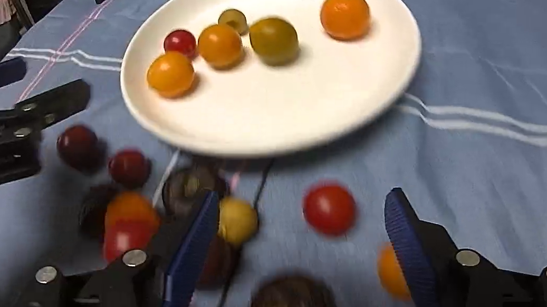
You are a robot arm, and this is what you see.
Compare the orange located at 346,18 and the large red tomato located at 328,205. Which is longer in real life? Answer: orange
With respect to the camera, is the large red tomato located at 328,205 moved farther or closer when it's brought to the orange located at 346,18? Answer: farther
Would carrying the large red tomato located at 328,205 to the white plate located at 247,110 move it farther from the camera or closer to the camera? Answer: farther
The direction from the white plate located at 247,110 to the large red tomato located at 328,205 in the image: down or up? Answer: down
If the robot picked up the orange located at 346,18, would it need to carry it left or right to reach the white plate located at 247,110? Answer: left
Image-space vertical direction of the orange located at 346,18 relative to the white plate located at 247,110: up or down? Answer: up
